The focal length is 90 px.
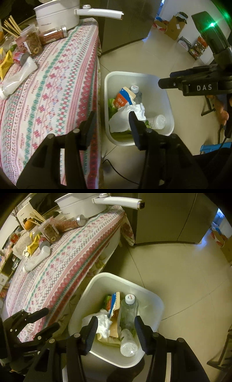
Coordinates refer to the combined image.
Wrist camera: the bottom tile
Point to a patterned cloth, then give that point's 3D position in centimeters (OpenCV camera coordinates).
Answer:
(61, 255), at (-18.7, -13.3, 23.6)

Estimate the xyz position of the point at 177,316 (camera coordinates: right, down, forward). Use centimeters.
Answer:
(38.0, 13.3, 45.0)

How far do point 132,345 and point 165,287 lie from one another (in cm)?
42.4

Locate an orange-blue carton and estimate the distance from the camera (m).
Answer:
[114,305], 0.265 m

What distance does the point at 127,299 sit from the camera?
282 mm

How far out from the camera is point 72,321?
0.750 ft

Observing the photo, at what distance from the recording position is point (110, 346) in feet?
0.881

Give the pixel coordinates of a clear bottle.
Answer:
(129,310)

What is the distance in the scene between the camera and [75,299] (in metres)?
0.239

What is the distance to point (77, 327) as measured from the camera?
0.246m

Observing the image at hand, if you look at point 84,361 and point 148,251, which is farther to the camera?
point 148,251

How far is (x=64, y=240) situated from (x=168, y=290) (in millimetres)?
608

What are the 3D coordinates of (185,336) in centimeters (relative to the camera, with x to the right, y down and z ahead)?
(45.8, 27.0, 41.4)

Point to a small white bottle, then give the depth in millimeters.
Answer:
(128, 344), 224 millimeters

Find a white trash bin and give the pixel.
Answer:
(153, 300)

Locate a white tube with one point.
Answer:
(37, 260)

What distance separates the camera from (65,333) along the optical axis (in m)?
0.252

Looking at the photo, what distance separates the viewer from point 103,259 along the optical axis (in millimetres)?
309

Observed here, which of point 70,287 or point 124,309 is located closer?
point 70,287

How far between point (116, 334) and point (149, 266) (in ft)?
1.537

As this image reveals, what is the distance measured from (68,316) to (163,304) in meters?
0.268

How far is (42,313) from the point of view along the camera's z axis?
0.137 m

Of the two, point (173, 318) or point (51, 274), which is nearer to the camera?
point (51, 274)
